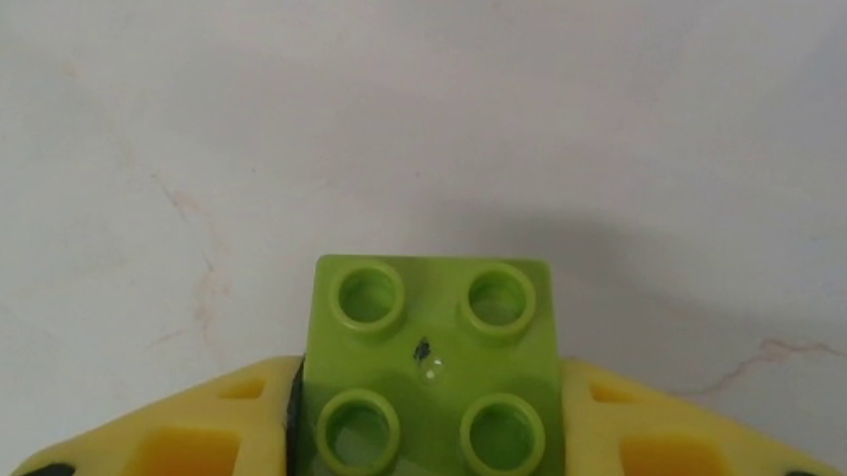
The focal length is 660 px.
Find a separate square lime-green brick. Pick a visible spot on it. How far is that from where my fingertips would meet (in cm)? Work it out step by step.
Where the fingertips would meet: at (427, 396), depth ≈ 9.4 cm
Separate square lime-green brick: at (433, 389), depth ≈ 7.7 cm
Ahead = object depth − fingertip depth = 7.7 − 9.4 = -1.7 cm
Right of the fingertips ≈ 0.0 cm
Down from the fingertips ≈ -0.7 cm
Distance = √(ahead² + right² + down²) = √((-1.7)² + 0.0² + (-0.7)²) = 1.8 cm
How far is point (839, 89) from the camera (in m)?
0.136
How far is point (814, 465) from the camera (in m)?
0.064
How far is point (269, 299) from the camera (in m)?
0.127
